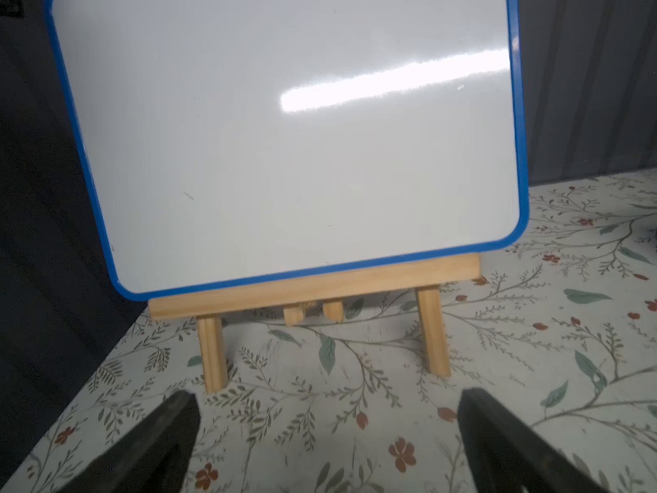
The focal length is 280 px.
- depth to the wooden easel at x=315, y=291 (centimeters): 18
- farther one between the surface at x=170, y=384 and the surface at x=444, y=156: surface at x=170, y=384
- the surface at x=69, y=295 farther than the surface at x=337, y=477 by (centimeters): 16
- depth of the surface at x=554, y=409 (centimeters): 18
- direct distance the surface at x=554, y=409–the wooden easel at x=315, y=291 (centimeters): 17
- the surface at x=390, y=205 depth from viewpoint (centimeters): 19
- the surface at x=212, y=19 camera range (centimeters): 18
